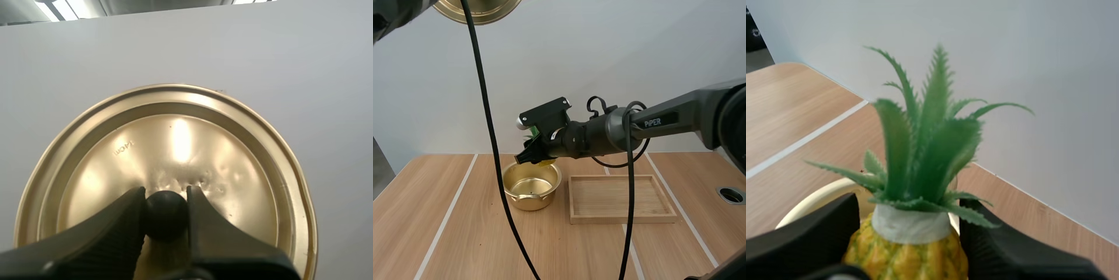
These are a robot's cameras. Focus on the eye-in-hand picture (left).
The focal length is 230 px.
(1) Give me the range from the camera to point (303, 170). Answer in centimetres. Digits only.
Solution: 40.9
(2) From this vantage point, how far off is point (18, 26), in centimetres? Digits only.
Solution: 41.5
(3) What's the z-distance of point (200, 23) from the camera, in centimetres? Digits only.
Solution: 43.7
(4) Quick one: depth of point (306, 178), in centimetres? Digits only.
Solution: 41.0
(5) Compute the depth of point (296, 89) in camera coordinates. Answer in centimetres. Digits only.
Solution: 42.8
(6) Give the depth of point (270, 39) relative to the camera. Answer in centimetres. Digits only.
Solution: 44.2
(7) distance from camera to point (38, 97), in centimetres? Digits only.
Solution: 39.9
